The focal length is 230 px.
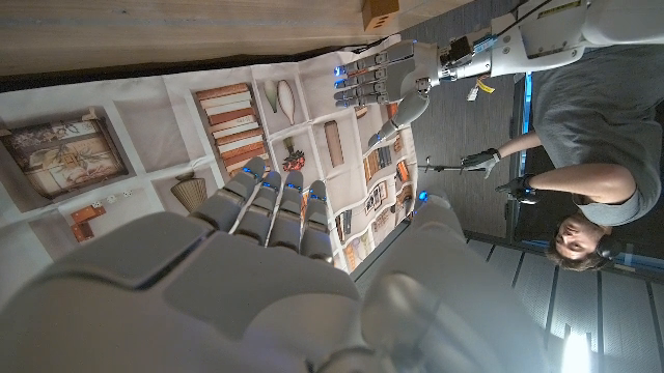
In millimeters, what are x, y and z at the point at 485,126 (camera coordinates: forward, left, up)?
(1816, -1242, 476)

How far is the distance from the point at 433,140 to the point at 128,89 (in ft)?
7.199

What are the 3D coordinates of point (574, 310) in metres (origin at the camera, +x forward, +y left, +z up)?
(1.377, -1.474, -0.653)

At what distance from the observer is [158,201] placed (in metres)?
0.546

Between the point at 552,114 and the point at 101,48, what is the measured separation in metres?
1.370

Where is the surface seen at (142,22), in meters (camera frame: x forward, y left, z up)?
(0.326, 0.262, 0.223)

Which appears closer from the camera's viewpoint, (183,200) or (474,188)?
(183,200)

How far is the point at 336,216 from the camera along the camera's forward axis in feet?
3.098

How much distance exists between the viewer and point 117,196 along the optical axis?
498mm

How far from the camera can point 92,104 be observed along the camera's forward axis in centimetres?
44.7

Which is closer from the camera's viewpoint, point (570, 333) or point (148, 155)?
point (148, 155)

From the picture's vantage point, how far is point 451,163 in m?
2.091

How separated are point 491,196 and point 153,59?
2321mm

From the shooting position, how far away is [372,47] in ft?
2.925

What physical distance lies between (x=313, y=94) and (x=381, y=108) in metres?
0.359

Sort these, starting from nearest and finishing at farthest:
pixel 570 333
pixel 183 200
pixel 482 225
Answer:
pixel 183 200
pixel 570 333
pixel 482 225

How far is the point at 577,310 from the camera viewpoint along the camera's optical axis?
4.504ft

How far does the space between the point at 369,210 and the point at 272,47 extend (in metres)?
0.729

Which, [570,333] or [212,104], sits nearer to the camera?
[212,104]

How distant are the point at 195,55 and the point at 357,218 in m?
0.775

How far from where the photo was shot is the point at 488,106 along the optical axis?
5.769ft

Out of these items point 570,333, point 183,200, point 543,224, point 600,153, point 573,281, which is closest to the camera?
point 183,200

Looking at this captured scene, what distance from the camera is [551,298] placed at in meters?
1.475
